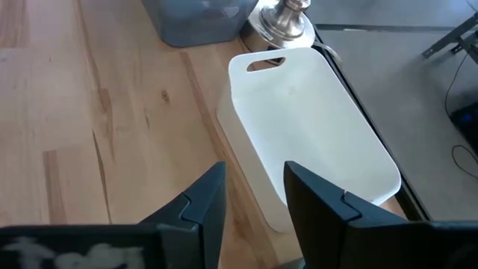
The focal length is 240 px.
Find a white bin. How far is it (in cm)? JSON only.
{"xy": [313, 134], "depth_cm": 34.1}
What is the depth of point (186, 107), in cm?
30.2
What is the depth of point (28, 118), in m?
0.237
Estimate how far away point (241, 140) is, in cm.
26.3
